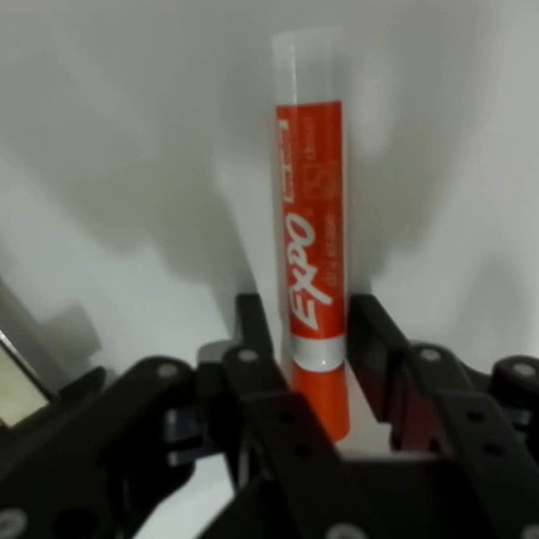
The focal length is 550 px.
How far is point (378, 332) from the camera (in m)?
0.14
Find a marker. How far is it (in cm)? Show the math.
Location: (306, 49)
Edges: (284, 236), (344, 233)
Size in the image = sqrt((344 - 284)**2 + (236 - 233)**2) = 60 px
Actual size ~ 1.6 cm
Distance = focal length * actual size / size in the image = 550 * 1.6 / 60 = 14.7 cm
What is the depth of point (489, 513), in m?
0.07
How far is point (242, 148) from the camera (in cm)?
15.2
